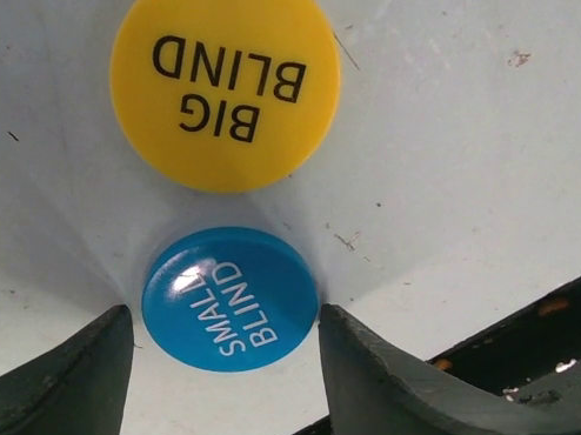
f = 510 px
Forward gap along the tool axis between gripper tips and the yellow disc @ (225, 66) in centimeters?
=> 1.7 centimeters.
fingers to the blue disc @ (232, 301) how far
Measure in centimeters.
=> 1.0 centimeters.
